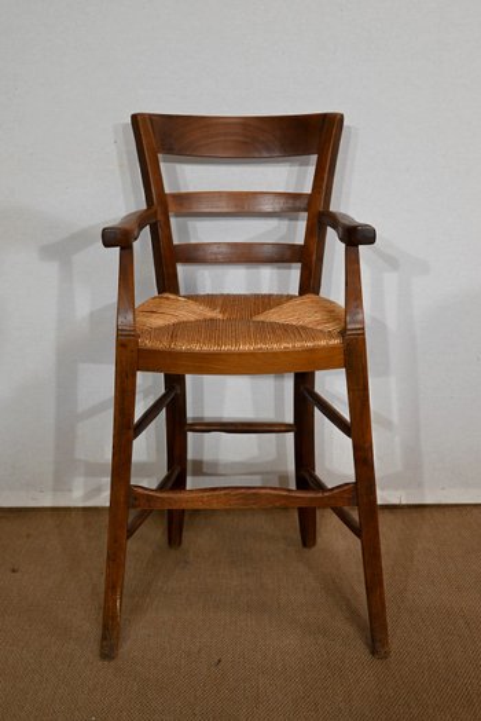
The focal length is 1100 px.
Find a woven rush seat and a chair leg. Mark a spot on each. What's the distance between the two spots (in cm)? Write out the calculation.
Woven rush seat: at (238, 324), depth: about 186.7 cm
Chair leg: at (120, 498), depth: about 179.6 cm
Difference in the image plane: about 34.5 cm
Depth difference = 186.7 - 179.6 = 7.1 cm
Distance = sqrt(difference in the image plane^2 + depth difference^2) = sqrt(34.5^2 + 7.1^2) = 35.2 cm
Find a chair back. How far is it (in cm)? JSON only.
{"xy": [237, 201], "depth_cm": 209.4}
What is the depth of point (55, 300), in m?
2.279
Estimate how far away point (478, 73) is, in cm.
216.3
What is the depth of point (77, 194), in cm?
222.0
